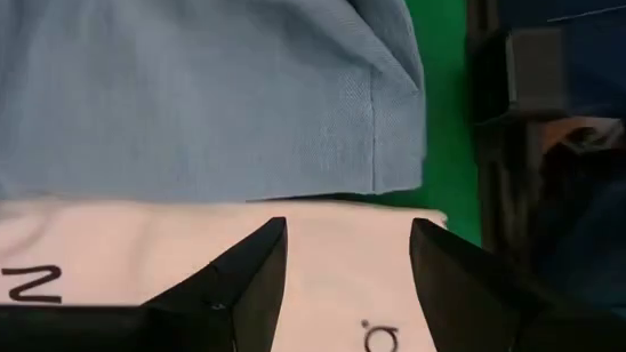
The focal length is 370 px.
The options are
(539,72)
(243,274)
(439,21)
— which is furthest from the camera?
(439,21)

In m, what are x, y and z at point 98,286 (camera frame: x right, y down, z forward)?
(-0.135, 0.070, 0.229)

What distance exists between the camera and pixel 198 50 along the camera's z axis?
20.8 cm

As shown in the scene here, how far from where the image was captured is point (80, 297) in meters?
0.229

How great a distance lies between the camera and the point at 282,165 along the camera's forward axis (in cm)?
21.0

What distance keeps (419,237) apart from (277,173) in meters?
0.127

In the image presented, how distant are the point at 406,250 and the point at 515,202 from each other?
6.7 centimetres

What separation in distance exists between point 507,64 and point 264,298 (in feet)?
0.527

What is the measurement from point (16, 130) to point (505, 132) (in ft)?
0.928

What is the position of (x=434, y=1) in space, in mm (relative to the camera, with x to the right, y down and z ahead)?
(76, -109, 231)

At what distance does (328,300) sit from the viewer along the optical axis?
8.75 inches

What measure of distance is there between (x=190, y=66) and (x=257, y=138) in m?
0.057

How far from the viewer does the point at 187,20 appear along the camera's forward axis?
207 millimetres

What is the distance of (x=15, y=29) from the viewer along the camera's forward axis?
0.689 ft

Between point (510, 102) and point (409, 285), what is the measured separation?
116mm

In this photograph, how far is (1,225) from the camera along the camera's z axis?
23.3 cm

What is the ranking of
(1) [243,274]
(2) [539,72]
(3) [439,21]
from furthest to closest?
1. (3) [439,21]
2. (2) [539,72]
3. (1) [243,274]

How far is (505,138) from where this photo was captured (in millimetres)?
206

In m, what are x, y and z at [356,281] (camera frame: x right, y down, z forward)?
(0.026, 0.063, 0.222)

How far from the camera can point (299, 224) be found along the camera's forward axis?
22.4 centimetres

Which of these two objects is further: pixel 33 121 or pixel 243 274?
pixel 33 121

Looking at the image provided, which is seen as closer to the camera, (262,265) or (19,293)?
(262,265)
